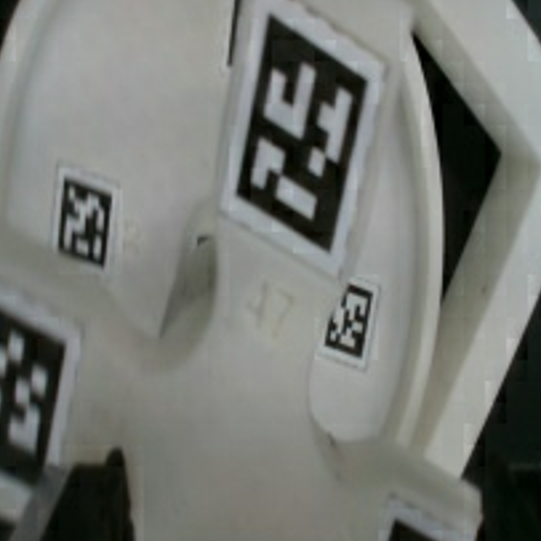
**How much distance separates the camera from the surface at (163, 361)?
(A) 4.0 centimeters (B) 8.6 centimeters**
B

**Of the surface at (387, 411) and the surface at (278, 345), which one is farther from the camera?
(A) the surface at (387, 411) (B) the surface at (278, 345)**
A

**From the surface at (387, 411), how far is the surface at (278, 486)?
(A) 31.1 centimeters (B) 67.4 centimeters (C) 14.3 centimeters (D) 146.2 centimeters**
C

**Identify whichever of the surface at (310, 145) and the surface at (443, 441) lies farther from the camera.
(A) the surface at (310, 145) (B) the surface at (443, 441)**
B

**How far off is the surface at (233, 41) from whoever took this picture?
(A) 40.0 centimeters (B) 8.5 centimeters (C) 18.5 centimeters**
C

